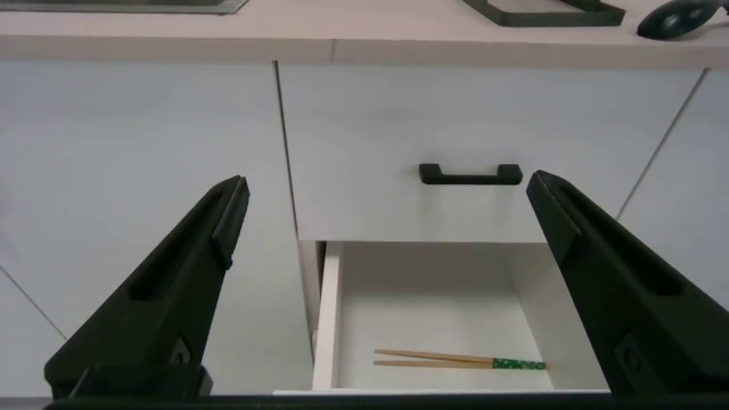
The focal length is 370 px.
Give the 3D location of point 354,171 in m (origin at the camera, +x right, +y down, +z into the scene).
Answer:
(-0.007, -0.041, 0.380)

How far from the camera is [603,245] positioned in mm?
95

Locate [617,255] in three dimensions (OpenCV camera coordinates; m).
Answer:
(0.064, 0.011, 0.093)

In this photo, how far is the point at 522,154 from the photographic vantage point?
37.3cm

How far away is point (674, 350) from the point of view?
0.232 feet

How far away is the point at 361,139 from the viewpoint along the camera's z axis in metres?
0.358

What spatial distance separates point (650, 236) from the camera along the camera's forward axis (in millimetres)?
454

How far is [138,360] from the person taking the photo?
2.63 inches

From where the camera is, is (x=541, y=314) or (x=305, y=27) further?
(x=541, y=314)

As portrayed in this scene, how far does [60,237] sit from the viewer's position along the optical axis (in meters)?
0.437

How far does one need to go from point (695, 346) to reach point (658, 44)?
1.110 feet

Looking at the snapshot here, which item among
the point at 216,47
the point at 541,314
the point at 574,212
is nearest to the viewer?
the point at 574,212

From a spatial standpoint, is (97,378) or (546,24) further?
(546,24)

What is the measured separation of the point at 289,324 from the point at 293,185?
0.236 meters

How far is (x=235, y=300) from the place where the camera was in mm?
500

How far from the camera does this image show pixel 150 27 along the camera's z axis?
30.6 cm

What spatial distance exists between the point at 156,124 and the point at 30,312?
0.395m

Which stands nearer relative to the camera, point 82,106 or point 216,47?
point 216,47

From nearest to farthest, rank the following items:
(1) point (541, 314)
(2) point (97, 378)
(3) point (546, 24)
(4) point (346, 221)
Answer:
(2) point (97, 378) < (3) point (546, 24) < (4) point (346, 221) < (1) point (541, 314)

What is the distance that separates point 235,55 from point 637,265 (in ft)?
0.973

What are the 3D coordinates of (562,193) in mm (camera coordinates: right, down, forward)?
(63, -6, 118)

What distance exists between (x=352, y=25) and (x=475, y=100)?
4.98 inches

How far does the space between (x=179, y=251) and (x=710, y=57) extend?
1.393 feet
